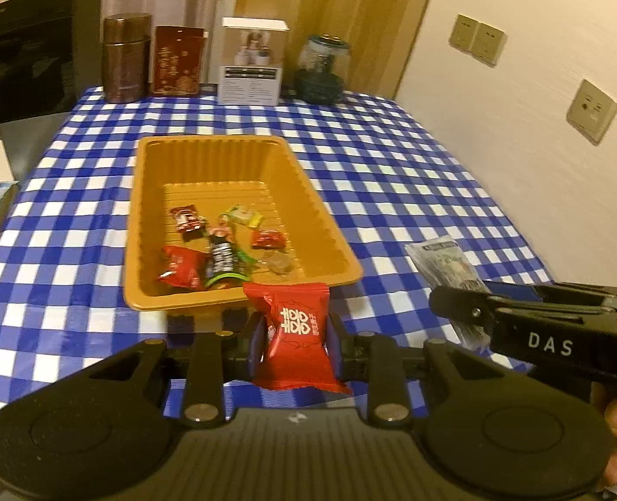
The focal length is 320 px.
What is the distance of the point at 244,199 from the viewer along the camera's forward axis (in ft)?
1.449

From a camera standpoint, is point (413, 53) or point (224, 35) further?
point (413, 53)

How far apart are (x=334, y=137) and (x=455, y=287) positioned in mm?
503

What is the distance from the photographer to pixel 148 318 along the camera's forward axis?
28.3 centimetres

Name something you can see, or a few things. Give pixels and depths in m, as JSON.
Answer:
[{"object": "orange tray", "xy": [149, 244], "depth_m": 0.297}, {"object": "red snack packet", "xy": [295, 327], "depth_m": 0.139}, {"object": "wall", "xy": [522, 140], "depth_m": 0.514}, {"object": "white box", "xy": [253, 62], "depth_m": 0.580}, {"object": "brown tin", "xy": [126, 57], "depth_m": 0.498}, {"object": "red box", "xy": [177, 60], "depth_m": 0.554}]

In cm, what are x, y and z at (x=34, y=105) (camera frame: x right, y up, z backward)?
(-77.1, 40.4, -59.5)

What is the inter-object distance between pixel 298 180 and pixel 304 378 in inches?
12.11

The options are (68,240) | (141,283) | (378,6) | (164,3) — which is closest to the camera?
(141,283)

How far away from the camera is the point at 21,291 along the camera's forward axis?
0.248 metres

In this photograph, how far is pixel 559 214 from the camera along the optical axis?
1.505ft

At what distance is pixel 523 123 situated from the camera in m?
0.503

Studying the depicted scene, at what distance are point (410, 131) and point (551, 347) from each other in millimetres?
742

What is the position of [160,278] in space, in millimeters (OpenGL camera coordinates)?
(-142, -28, -289)

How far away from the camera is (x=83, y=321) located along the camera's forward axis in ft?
0.844

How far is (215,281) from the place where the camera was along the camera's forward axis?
0.308 meters

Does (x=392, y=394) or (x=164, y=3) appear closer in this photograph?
(x=392, y=394)

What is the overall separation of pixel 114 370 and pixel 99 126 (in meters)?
0.595

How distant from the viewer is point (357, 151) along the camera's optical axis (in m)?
0.605
